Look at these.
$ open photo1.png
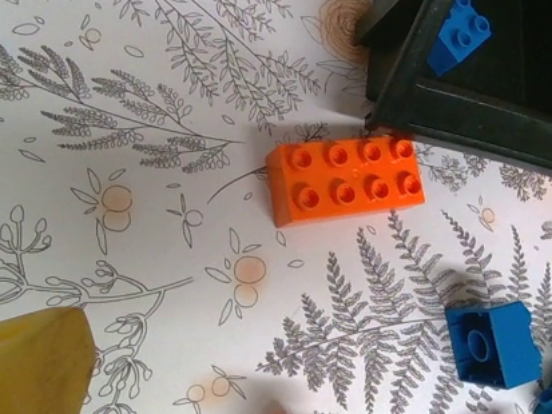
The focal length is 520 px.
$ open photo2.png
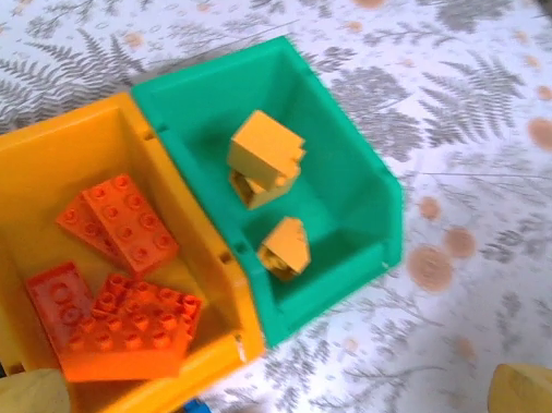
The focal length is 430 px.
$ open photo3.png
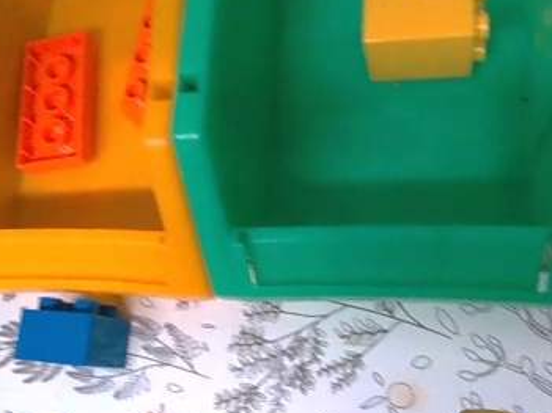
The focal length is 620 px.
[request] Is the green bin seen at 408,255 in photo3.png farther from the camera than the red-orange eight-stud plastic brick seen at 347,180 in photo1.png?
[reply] No
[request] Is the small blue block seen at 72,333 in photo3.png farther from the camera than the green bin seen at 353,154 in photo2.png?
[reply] No
